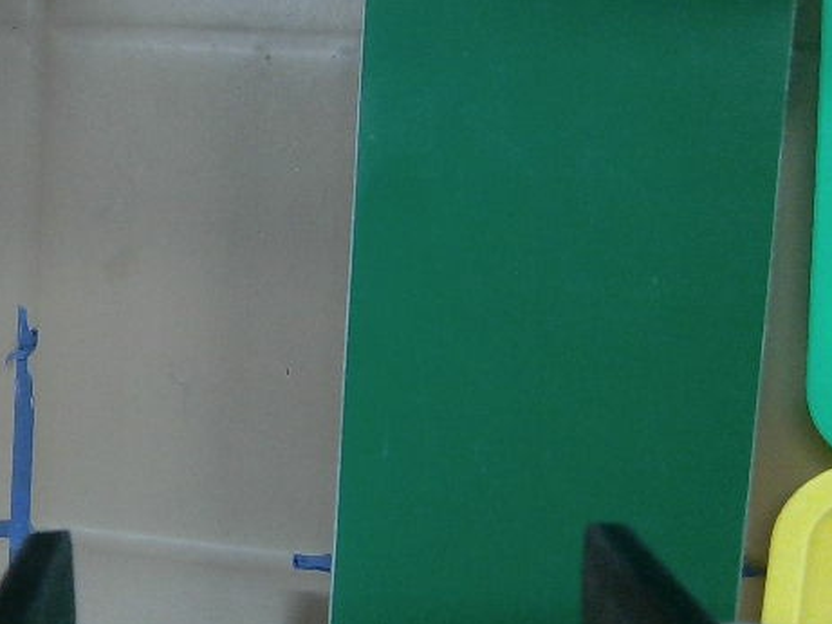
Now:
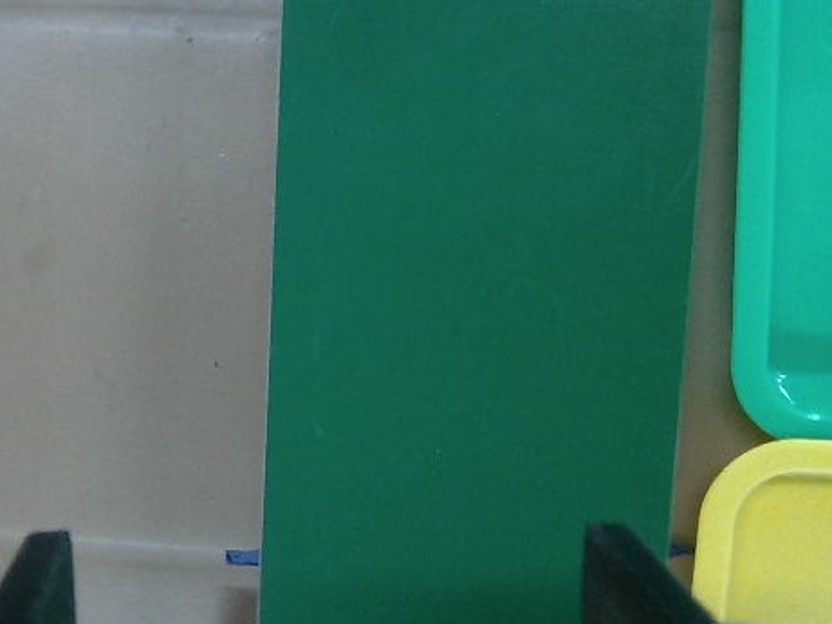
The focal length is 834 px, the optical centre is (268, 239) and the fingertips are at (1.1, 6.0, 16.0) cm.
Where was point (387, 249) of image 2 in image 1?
[462, 261]
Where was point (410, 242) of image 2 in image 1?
[486, 254]
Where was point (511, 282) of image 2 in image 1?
[585, 298]
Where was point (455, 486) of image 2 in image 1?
[525, 498]
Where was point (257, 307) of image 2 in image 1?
[329, 316]
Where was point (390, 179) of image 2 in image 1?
[467, 191]
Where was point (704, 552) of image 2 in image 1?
[776, 578]
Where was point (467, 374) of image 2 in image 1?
[538, 387]
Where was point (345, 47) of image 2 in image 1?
[425, 63]
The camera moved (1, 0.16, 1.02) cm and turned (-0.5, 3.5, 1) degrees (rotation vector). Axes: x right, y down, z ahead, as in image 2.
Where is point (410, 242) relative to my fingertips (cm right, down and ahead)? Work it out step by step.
Same point in image 1: (486, 254)
Lens distortion: small
Without the rotation = (486, 254) rotated by (0.5, -3.5, -1) degrees = (433, 243)
Shift in x = 433 - 410 = 23 px
Pixels from centre = 433 - 268 = 165 px
Depth = (focal length * move right - pixels from centre * move ahead) / shift = (834 * 1 - 165 * 1.02) / 23 = (834 - 168.3) / 23 = 665.7 / 23 = 28.9 cm
Right of the camera = (x - centre x) * depth / focal length = (410 - 268) * 28.9 / 834 = 4.9 cm
Down from the camera = (y - centre y) * depth / focal length = (242 - 239) * 28.9 / 834 = 0.1 cm
Offset = (right, down, depth) - fingertips = (4.9, 0.1, 28.9) - (1.1, 6.0, 16.0) = (3.8, -5.9, 12.9) cm
Is that point where the fingertips would close? no
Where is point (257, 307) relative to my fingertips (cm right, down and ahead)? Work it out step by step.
Same point in image 1: (329, 316)
Lens distortion: small
Without the rotation = (329, 316) rotated by (0.5, -3.5, -1) degrees = (279, 308)
Shift in x = 279 - 257 = 22 px
Pixels from centre = 279 - 268 = 11 px
Depth = (focal length * move right - pixels from centre * move ahead) / shift = (834 * 1 - 11 * 1.02) / 22 = (834 - 11.22) / 22 = 822.78 / 22 = 37.4 cm
Right of the camera = (x - centre x) * depth / focal length = (257 - 268) * 37.4 / 834 = -0.5 cm
Down from the camera = (y - centre y) * depth / focal length = (307 - 239) * 37.4 / 834 = 3.0 cm
Offset = (right, down, depth) - fingertips = (-0.5, 3.0, 37.4) - (1.1, 6.0, 16.0) = (-1.6, -3.0, 21.4) cm
Is that point where the fingertips would close? no
